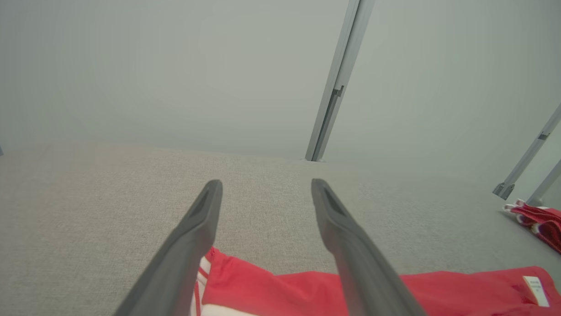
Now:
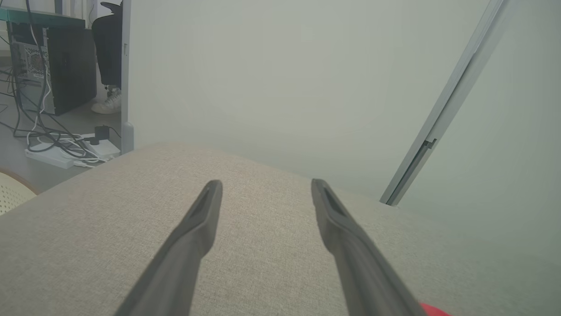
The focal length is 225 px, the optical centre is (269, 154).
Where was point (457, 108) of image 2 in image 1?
[356, 51]
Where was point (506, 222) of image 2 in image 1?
[413, 150]
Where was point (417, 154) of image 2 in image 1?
[329, 104]
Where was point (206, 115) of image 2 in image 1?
[87, 103]
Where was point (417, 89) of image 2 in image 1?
[317, 36]
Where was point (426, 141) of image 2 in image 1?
[334, 90]
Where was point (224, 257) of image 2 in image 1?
[82, 284]
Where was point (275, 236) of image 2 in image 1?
[162, 233]
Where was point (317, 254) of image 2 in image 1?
[216, 238]
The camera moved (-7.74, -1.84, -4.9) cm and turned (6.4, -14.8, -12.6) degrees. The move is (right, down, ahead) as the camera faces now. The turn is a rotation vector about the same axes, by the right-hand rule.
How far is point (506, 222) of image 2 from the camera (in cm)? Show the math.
Same point in image 1: (413, 150)
Lens distortion: too large to triangulate
Estimated depth ≈ 74.0 cm
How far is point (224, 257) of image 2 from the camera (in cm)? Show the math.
Same point in image 1: (82, 284)
Lens distortion: too large to triangulate
Estimated depth ≈ 25.3 cm
